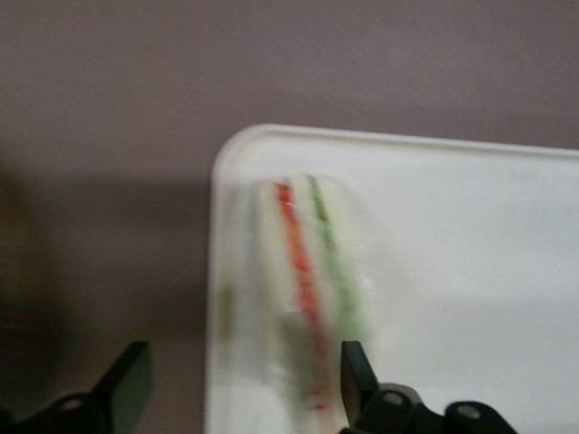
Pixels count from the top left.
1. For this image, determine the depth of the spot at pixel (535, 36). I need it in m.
0.239 meters
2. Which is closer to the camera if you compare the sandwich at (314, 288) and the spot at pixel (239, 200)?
the sandwich at (314, 288)
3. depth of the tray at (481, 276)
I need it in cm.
26.8 centimeters
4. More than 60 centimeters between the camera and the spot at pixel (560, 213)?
no
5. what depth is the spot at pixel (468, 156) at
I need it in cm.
25.2 centimeters
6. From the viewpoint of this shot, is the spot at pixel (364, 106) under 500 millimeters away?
yes
